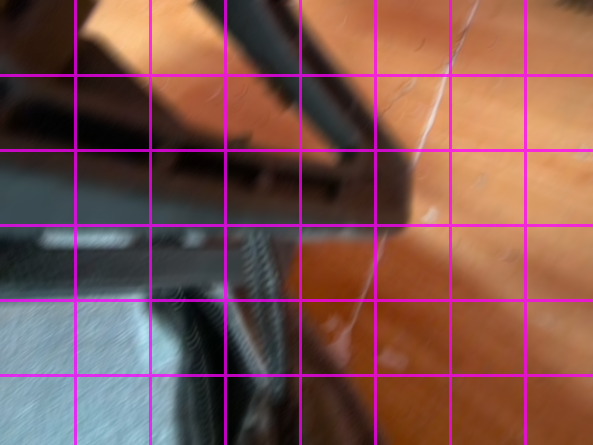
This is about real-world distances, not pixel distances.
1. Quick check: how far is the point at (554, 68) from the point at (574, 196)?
50 millimeters
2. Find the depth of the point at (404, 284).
161 millimeters
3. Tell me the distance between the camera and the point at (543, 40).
161 millimeters
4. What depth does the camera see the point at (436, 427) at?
145 millimeters
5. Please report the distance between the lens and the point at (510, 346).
141 millimeters
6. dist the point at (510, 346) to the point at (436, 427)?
36 millimeters
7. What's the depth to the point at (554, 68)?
156 millimeters
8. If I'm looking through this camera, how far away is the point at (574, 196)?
143 millimeters
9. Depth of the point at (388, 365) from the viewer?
156 millimeters
